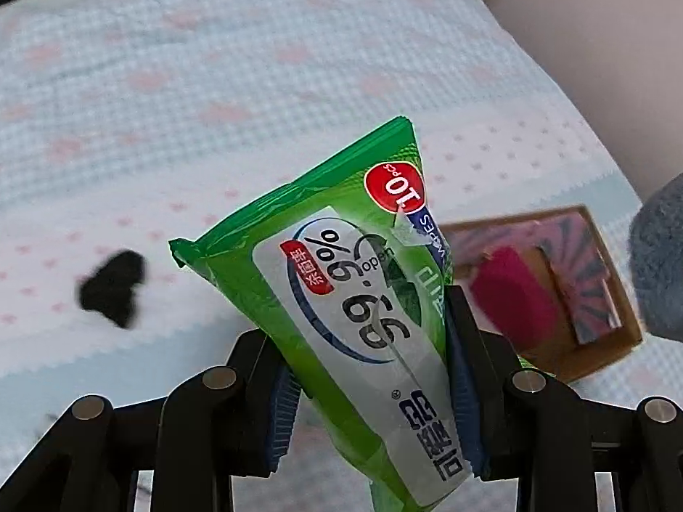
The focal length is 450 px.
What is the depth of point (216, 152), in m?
0.511
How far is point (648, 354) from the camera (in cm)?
49.4
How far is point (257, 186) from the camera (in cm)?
49.8
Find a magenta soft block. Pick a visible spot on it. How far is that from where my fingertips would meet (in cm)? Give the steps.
Where the fingertips would meet: at (376, 308), depth ≈ 13.1 cm
Magenta soft block: at (512, 298), depth ≈ 44.0 cm
Forward = object depth - fingertip depth = 44.0 - 13.1 = 30.9 cm
Right of the fingertips ≈ 14.0 cm
Down from the fingertips ≈ 7.5 cm
Distance = √(forward² + right² + down²) = √(30.9² + 14.0² + 7.5²) = 34.7 cm
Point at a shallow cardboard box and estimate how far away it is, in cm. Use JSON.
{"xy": [607, 333], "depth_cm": 43.8}
